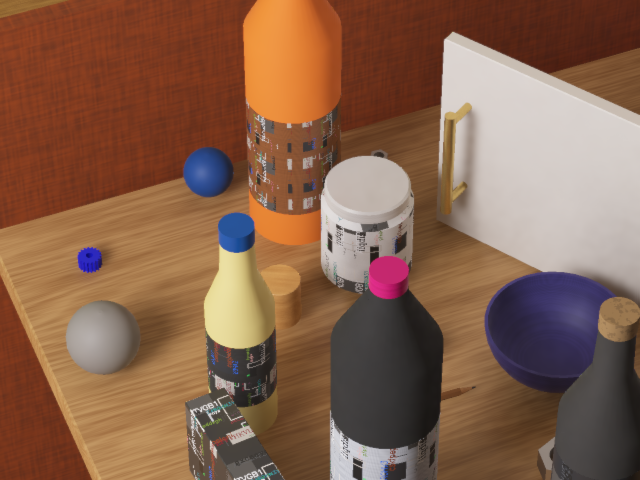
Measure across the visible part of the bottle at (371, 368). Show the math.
Real size ≈ 8.6 cm
Endpoints: (330, 368), (441, 368)
Size in pixels = 441 - 330 = 111 px
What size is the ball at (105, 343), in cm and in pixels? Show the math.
Real size ≈ 6.6 cm
Endpoints: (86, 304), (119, 370)
Size in pixels = √((119 - 86)² + (370 - 304)²) = 74 px
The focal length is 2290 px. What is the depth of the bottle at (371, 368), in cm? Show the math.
Depth = focal length × real size / size in pixels = 2290 × 8.6 / 111 = 177.4 cm
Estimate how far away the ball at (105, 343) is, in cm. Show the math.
Depth = focal length × real size / size in pixels = 2290 × 6.6 / 74 = 204.2 cm
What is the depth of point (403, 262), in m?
1.73
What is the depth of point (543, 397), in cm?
204.7
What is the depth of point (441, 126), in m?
2.12
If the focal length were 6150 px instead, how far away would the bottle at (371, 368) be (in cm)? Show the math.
Depth = focal length × real size / size in pixels = 6150 × 8.6 / 111 = 476.5 cm
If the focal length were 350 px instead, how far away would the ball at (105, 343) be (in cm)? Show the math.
Depth = focal length × real size / size in pixels = 350 × 6.6 / 74 = 31.2 cm
